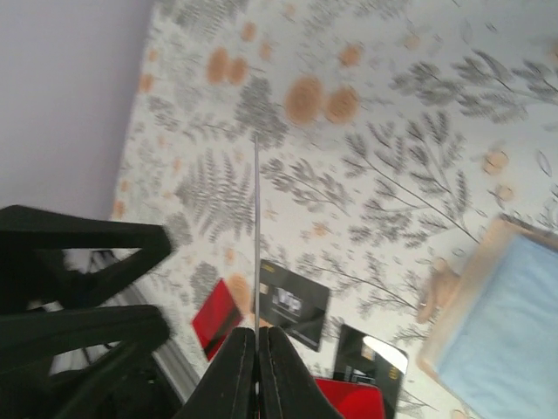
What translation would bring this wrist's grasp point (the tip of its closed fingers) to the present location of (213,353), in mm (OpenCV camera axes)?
(-67, 120, 304)

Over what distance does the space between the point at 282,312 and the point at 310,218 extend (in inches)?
3.49

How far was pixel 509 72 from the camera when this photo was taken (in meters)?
0.217

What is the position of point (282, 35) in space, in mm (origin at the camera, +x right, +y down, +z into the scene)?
(3, -160, 345)

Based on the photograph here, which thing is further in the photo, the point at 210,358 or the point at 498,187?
the point at 210,358

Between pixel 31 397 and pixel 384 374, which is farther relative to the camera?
pixel 384 374

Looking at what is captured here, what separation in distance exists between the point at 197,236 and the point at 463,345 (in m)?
0.292

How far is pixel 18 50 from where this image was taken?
0.478m

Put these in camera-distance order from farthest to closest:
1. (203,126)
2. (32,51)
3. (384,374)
1. (32,51)
2. (203,126)
3. (384,374)

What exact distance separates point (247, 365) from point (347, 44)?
0.279 meters

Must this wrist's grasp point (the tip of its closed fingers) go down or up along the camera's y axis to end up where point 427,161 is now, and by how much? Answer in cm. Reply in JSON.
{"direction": "up", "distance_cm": 6.5}

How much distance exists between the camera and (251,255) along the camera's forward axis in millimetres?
363

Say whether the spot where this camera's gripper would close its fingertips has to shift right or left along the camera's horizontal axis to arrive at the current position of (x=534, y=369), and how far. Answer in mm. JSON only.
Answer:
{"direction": "right", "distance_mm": 136}

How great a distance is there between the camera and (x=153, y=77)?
1.731 feet

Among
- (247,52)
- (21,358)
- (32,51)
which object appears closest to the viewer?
(21,358)

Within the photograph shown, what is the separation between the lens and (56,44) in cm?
50.4

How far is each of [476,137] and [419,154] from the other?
0.112ft

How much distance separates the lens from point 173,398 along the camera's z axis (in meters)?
0.445

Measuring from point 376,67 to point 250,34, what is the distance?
0.160m

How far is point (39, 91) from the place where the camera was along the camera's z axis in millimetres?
512

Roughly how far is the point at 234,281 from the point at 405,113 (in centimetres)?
22.4

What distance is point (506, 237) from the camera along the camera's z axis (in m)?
0.213

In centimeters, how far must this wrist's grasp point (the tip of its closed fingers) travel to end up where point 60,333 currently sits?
7.1

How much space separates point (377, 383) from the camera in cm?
26.3

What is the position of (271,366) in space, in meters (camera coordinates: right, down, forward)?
(-0.002, 0.030, 0.072)

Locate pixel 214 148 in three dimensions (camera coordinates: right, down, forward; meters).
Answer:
(-0.073, -0.067, 0.415)

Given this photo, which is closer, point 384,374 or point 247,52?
point 384,374
